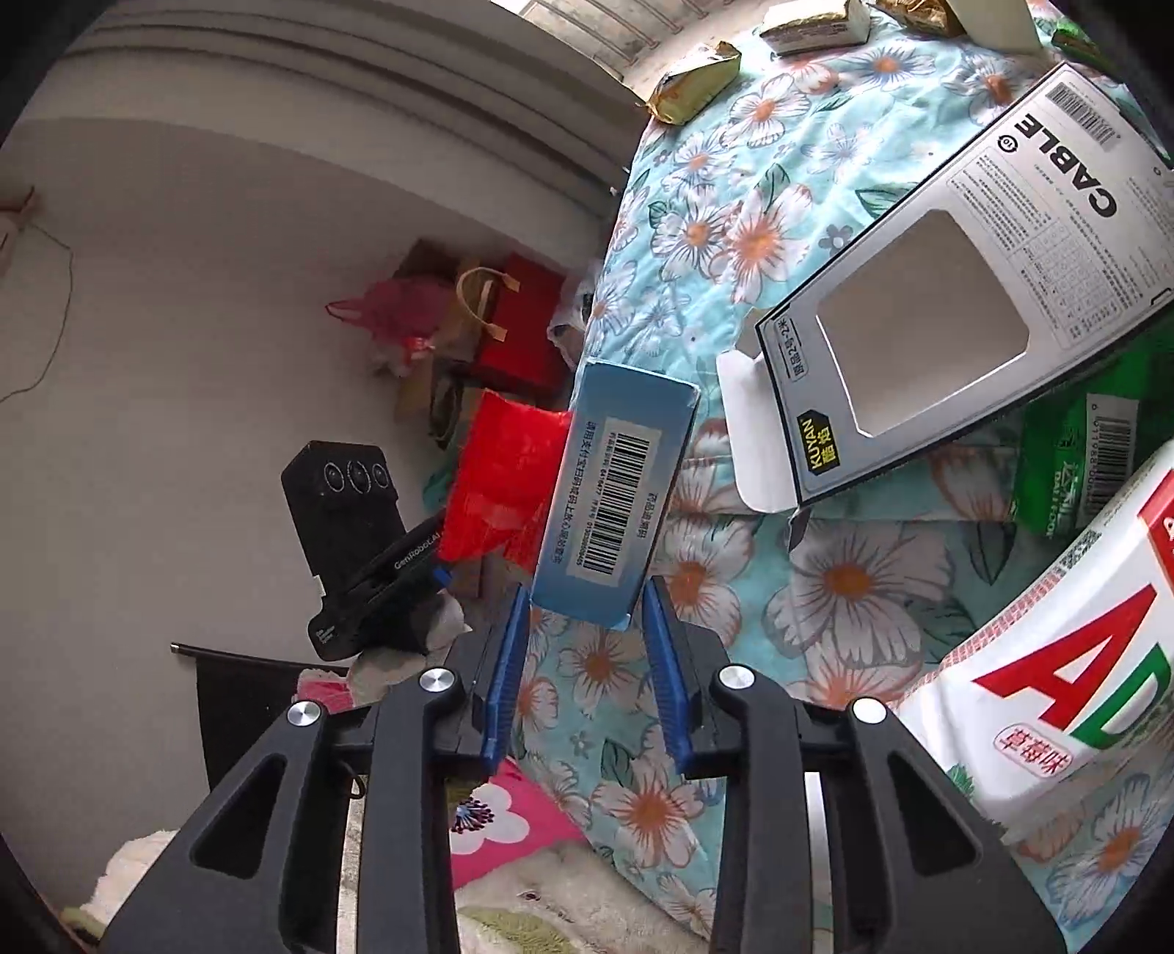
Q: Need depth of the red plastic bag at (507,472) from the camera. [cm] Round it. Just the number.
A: 15
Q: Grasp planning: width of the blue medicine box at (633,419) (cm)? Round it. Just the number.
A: 3
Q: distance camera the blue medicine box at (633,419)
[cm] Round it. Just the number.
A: 11
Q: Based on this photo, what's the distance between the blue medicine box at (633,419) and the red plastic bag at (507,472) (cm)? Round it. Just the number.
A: 5
